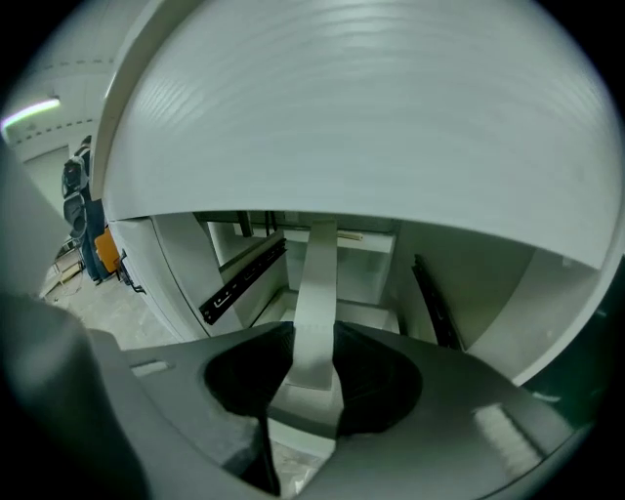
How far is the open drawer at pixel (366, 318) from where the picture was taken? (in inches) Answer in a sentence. The distance from the camera to the open drawer at pixel (366, 318) is 11.5 inches.
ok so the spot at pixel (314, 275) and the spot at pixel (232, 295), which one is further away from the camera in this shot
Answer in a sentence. Of the spot at pixel (314, 275) and the spot at pixel (232, 295), the more remote from the camera is the spot at pixel (232, 295).
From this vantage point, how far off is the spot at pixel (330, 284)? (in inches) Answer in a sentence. In camera coordinates, the spot at pixel (330, 284) has a depth of 4.7 inches.
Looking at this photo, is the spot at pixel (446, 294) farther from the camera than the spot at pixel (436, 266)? No
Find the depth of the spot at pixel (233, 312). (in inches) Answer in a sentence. In camera coordinates, the spot at pixel (233, 312) has a depth of 8.3 inches.
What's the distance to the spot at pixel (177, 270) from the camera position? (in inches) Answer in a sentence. The photo places the spot at pixel (177, 270) at a depth of 4.9 inches.
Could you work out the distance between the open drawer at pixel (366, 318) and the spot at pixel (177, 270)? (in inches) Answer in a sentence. The segment joining the open drawer at pixel (366, 318) and the spot at pixel (177, 270) has a length of 13.2 inches.
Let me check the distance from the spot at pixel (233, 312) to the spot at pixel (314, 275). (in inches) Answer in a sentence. The distance separating the spot at pixel (233, 312) and the spot at pixel (314, 275) is roughly 6.9 inches.
